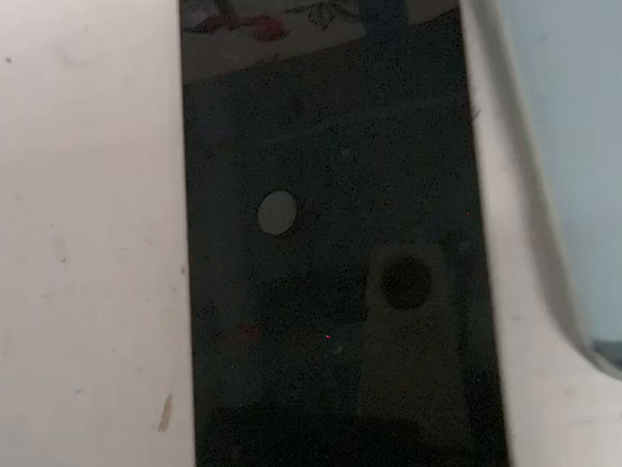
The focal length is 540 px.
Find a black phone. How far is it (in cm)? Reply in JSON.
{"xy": [342, 214], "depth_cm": 12.7}
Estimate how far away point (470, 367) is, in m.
0.12
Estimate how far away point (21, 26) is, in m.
0.15
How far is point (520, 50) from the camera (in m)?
0.13
